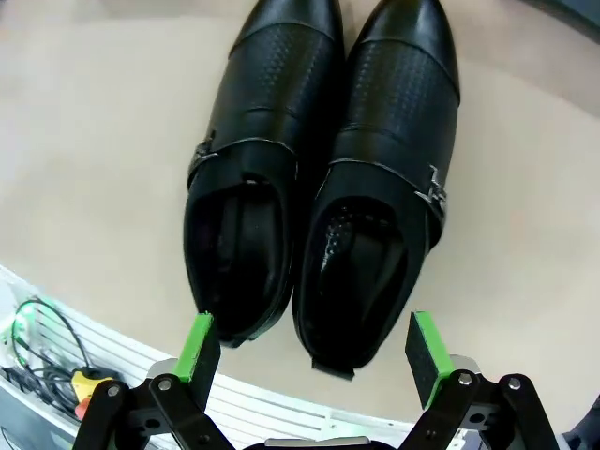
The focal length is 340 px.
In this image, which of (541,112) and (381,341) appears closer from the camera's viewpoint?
(381,341)

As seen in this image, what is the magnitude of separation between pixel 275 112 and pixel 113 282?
9.81 inches

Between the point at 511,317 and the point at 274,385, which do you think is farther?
the point at 274,385

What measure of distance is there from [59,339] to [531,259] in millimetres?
759

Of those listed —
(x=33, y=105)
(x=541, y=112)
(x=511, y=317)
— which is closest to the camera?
(x=541, y=112)

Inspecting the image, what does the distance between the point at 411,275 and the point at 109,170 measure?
274 mm

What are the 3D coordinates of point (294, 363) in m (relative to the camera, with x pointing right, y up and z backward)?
(-0.005, -0.119, -0.292)

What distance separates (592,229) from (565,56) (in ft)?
0.51

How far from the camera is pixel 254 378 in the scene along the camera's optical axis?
302 mm

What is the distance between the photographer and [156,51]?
0.827ft

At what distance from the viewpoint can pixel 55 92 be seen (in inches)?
10.82

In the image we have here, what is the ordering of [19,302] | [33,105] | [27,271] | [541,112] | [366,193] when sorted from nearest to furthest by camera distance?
[366,193] < [541,112] < [33,105] < [27,271] < [19,302]

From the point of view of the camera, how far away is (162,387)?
0.09 m

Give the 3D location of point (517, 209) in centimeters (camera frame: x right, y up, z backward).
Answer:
(17.5, 1.8, -23.4)

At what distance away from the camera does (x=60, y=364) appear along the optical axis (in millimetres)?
549

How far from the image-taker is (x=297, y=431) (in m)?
0.47

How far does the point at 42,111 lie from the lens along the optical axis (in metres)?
0.28

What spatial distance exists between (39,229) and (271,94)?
32.5 cm

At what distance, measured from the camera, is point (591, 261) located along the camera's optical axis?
0.754 feet

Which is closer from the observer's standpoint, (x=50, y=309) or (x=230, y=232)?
(x=230, y=232)

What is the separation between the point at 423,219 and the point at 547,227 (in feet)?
0.52

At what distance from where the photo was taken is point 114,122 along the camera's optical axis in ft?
0.89

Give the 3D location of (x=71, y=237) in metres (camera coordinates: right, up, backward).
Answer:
(-0.244, -0.006, -0.305)
